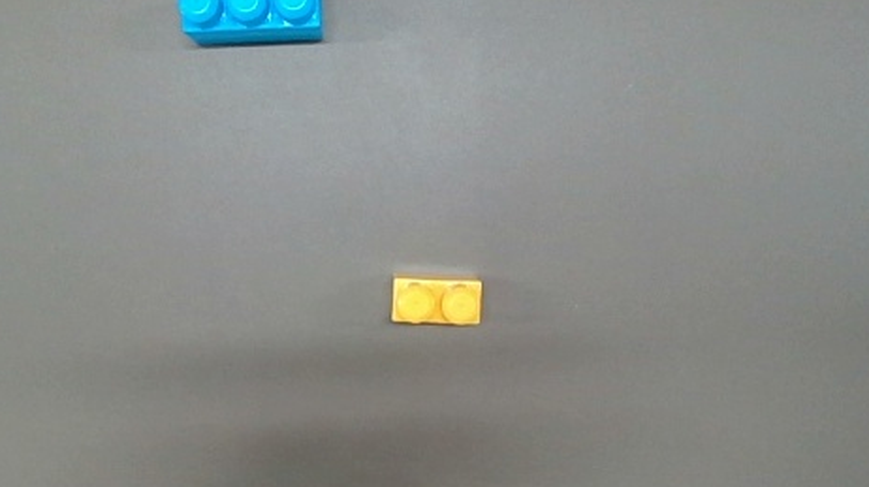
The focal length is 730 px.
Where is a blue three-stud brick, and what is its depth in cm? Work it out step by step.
Location: (245, 12)
Edges: (181, 14), (320, 8)
Apparent span = sqrt((320 - 181)^2 + (14 - 8)^2) = 139 px
Actual span: about 9.3 cm
Distance from the camera = focal length * actual span / apparent span = 730 * 9.3 / 139 = 48.8 cm
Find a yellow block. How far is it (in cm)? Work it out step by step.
Location: (424, 299)
Edges: (394, 300), (480, 300)
Apparent span = 480 - 394 = 86 px
Actual span: about 6.0 cm
Distance from the camera = focal length * actual span / apparent span = 730 * 6.0 / 86 = 50.9 cm
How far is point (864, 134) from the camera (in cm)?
53.5
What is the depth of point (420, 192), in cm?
54.4
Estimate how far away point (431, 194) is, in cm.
54.4
